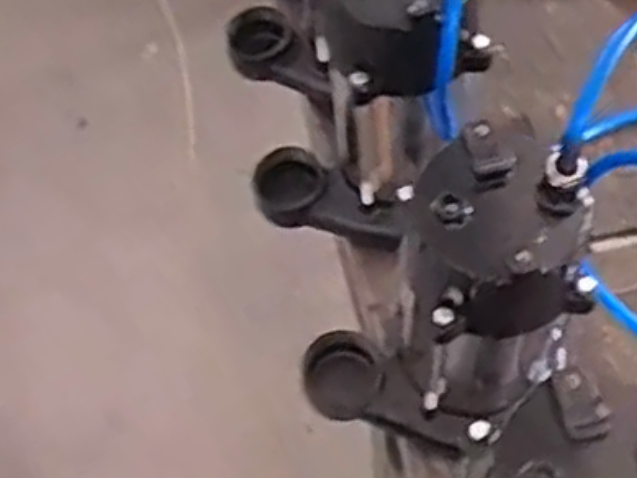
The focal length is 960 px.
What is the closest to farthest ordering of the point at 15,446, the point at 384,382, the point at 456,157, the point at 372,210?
the point at 456,157, the point at 384,382, the point at 372,210, the point at 15,446

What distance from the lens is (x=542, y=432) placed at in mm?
420

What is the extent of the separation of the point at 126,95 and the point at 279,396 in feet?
2.174

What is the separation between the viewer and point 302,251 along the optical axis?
164.2cm

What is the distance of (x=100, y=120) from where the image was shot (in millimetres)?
1846

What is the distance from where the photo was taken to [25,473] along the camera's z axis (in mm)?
1586

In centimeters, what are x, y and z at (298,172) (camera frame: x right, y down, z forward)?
(-1.5, -5.1, 73.2)

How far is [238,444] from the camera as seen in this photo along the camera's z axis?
1587 mm

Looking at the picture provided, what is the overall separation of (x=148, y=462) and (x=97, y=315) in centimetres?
27.8

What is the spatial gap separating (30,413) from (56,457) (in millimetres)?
94

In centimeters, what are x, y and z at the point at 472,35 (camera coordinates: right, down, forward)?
(9.1, -12.0, 56.1)

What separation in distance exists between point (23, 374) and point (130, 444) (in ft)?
0.761

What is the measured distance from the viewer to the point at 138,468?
1.592 metres

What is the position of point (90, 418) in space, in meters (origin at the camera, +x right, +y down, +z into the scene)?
(-0.387, 0.304, 1.626)

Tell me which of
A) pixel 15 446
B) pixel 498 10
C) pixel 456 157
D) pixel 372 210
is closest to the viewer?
pixel 456 157

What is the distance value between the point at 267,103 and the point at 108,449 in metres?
0.649

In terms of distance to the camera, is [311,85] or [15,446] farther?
[15,446]

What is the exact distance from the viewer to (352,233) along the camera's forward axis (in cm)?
71.6

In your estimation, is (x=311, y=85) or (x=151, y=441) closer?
(x=311, y=85)

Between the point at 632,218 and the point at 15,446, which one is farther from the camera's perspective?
the point at 15,446

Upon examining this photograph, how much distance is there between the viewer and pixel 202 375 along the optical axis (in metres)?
1.627

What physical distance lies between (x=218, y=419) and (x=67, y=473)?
263 millimetres

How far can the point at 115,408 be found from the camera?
1629 millimetres
